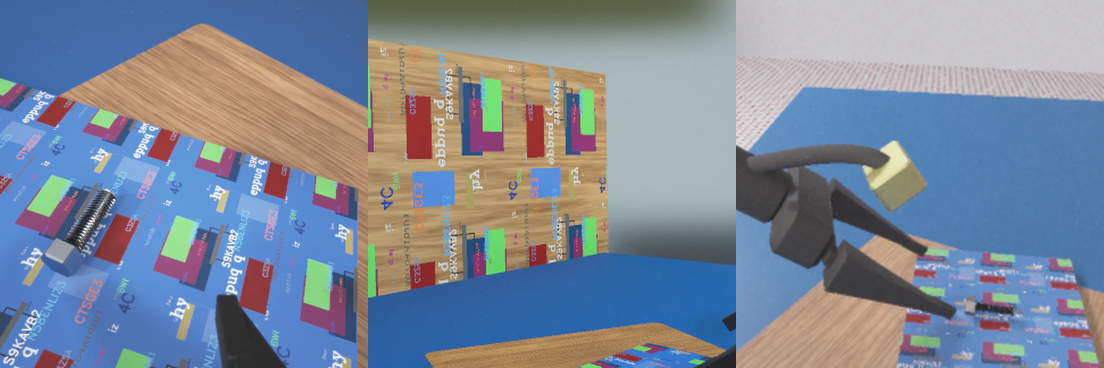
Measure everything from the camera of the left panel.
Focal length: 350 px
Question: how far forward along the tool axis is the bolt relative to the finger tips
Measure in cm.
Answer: About 4.6 cm

